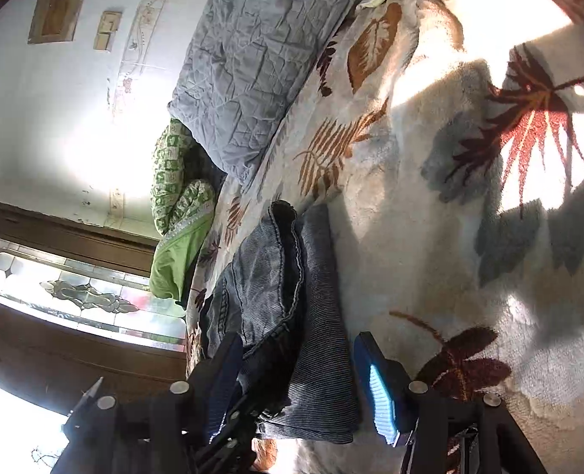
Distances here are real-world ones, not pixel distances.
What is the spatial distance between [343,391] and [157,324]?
3.998 ft

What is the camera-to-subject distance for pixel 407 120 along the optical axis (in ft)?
0.563

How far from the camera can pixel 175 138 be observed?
0.688m

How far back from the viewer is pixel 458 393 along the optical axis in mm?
88

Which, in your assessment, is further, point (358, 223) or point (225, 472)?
point (358, 223)

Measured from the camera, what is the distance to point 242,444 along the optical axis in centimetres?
11.9

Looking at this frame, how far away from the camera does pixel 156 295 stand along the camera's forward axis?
0.808m

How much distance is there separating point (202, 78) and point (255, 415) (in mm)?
652

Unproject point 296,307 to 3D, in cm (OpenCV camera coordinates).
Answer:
(0.3, 5.2, 18.7)

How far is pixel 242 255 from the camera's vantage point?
0.276 m

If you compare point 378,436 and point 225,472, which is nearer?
point 225,472

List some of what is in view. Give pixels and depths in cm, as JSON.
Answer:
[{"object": "pants", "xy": [286, 291], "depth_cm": 20.1}]

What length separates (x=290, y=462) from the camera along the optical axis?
189 millimetres

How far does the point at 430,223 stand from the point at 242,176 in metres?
0.509

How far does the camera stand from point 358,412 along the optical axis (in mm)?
136

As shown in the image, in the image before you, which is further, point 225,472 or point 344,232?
point 344,232

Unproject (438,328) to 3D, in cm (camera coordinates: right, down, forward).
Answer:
(7.4, 4.4, 11.1)

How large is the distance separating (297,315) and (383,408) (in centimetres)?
11.8
